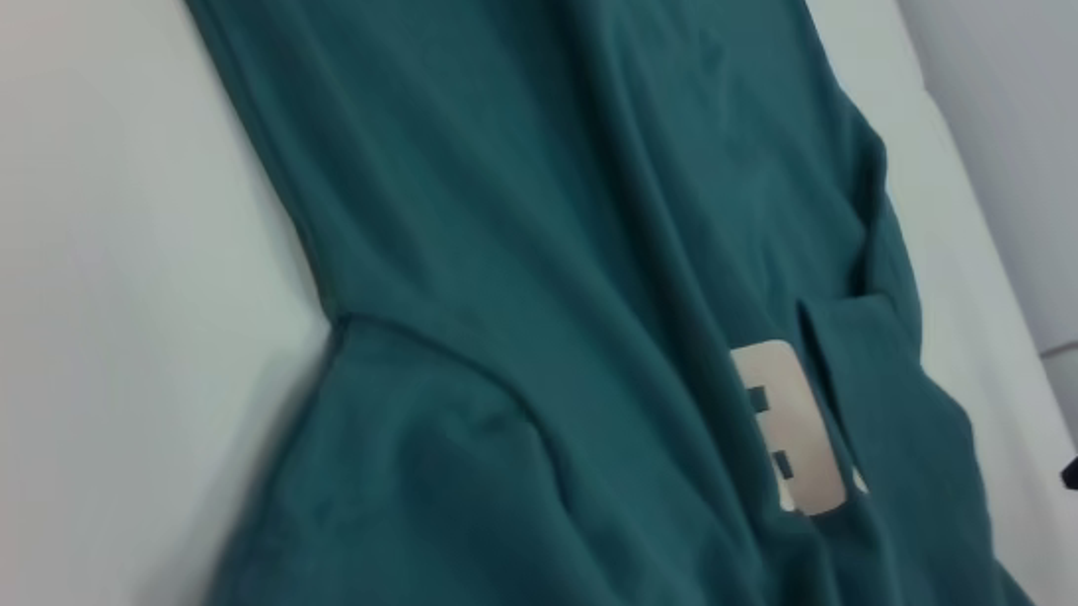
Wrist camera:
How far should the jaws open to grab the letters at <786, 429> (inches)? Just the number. 0.8
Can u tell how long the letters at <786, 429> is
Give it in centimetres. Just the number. 5.4
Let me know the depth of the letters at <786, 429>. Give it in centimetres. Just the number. 36.1
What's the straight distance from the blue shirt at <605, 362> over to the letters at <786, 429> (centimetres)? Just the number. 7.6
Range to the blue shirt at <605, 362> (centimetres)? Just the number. 31.8
